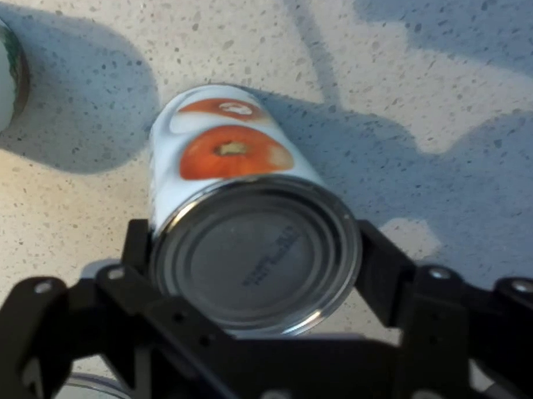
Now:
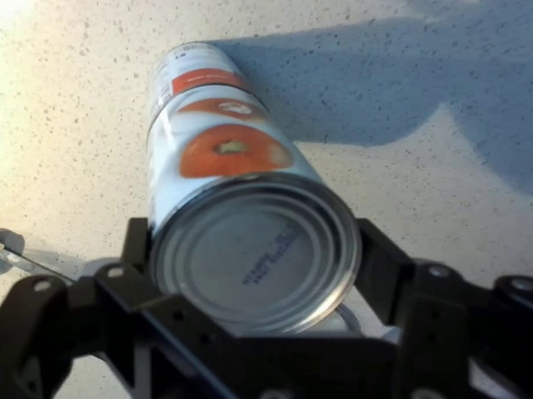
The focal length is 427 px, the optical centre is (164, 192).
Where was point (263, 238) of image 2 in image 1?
moved
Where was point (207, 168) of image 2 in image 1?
moved
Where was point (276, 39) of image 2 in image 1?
[90, 28]
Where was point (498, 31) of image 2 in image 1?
[388, 109]
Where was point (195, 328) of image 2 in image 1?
on the gripper
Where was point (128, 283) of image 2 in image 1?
on the gripper
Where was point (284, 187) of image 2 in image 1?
moved
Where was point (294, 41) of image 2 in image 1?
[116, 39]
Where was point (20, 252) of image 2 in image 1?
out of view
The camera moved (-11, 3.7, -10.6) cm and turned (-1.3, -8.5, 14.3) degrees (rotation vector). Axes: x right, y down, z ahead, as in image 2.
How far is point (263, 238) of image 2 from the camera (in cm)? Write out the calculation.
Match in image 1: it moved, so can't triangulate
Depth by eye ≈ 14.5 cm
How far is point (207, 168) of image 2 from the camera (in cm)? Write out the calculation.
Match in image 1: it moved, so can't triangulate
Depth by eye ≈ 14.6 cm
